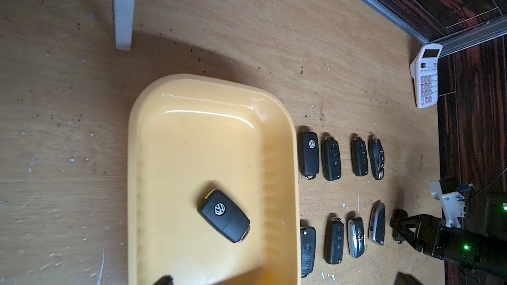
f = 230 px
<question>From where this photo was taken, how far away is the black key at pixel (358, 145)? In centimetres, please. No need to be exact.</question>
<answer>43 cm</answer>
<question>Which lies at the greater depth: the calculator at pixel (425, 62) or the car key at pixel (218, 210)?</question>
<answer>the calculator</answer>
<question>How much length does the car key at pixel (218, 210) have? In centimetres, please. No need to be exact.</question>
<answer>7 cm</answer>
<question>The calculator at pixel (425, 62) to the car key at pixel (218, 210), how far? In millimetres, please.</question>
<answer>635 mm</answer>
